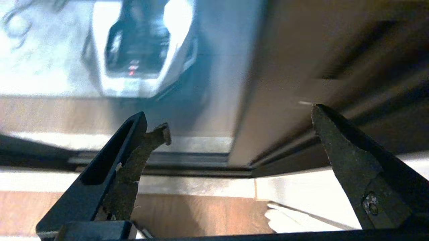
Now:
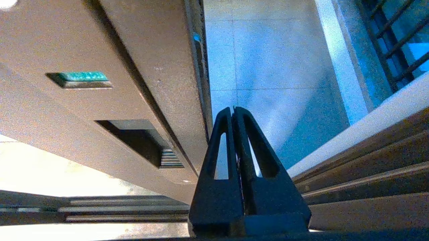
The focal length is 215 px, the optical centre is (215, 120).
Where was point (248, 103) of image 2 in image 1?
hidden
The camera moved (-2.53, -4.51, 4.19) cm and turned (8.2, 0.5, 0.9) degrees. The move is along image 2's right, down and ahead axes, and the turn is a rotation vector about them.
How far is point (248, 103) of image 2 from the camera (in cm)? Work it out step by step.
In image 1: hidden, so can't triangulate
Depth ≈ 132.3 cm
